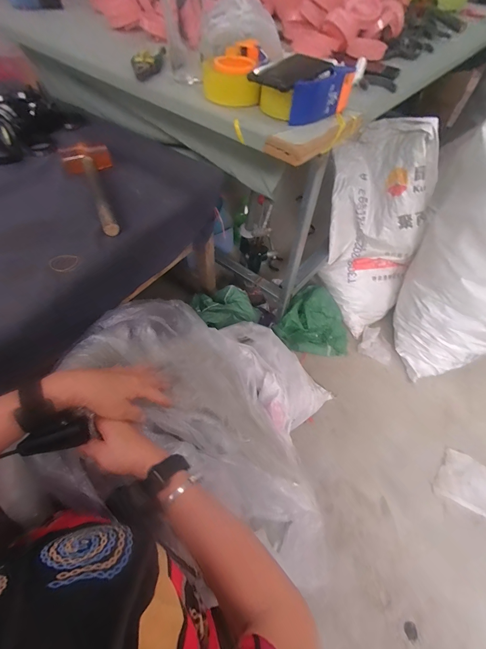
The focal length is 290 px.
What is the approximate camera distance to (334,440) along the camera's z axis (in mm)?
842

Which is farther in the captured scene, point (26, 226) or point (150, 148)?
point (150, 148)

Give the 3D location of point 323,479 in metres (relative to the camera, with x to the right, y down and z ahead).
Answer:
(0.213, 0.413, 0.765)

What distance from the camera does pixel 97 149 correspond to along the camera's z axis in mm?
673

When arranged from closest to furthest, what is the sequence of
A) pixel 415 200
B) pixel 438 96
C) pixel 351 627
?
pixel 351 627 → pixel 415 200 → pixel 438 96

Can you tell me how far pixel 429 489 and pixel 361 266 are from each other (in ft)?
2.279

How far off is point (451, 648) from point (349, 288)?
0.924 meters

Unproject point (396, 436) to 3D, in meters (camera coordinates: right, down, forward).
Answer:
(0.449, 0.327, 0.839)

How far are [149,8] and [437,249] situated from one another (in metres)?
1.035

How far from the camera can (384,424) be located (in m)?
0.860

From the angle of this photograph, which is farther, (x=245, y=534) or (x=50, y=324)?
(x=50, y=324)

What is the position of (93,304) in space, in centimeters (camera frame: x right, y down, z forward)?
(-29.7, -4.0, 57.1)

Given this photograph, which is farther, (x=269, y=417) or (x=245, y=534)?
(x=269, y=417)

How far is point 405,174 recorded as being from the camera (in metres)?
0.823

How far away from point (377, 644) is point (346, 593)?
0.093 meters

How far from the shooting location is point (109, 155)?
0.695 meters

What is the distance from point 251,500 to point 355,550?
429mm

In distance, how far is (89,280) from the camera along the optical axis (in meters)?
0.549

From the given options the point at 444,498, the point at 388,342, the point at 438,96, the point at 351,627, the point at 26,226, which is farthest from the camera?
the point at 438,96

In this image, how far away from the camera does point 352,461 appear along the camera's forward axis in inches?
31.67

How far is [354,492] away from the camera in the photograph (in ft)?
2.499

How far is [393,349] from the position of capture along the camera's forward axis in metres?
1.045

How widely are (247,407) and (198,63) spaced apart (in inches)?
26.37
